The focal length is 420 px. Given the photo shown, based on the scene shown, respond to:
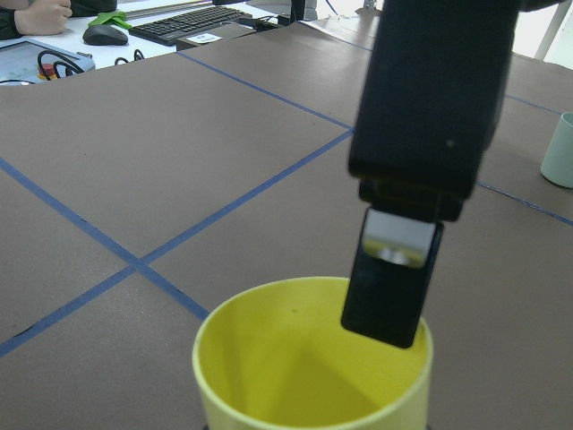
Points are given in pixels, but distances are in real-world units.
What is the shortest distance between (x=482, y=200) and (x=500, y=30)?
1.592ft

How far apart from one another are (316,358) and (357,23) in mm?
1142

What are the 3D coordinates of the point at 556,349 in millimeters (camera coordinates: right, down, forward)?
(231, 114, 355)

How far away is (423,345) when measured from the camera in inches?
5.29

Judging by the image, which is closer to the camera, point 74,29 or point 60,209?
point 60,209

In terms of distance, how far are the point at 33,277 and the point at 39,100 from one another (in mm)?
341

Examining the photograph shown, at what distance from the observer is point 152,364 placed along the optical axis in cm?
29.7

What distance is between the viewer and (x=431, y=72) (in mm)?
93

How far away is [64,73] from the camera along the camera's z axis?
28.19 inches

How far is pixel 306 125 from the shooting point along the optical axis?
2.042ft

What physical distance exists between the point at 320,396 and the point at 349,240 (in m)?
0.274

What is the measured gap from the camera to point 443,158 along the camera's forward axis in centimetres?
9.7

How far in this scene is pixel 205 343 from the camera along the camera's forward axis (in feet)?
0.452

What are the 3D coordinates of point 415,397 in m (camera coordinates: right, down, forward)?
(0.036, 0.051, 0.116)

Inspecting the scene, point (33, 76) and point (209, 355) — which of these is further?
point (33, 76)

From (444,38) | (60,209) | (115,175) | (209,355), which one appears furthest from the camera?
(115,175)

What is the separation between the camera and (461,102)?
93 mm

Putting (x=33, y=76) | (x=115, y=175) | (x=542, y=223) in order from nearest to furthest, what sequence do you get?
1. (x=115, y=175)
2. (x=542, y=223)
3. (x=33, y=76)

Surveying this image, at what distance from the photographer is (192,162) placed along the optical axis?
50.5 centimetres

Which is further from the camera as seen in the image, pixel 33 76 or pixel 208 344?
pixel 33 76

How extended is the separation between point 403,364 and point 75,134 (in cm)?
50.9

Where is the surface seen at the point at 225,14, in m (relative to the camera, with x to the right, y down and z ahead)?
(-0.181, -0.596, 1.226)

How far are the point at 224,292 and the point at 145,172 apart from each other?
200mm
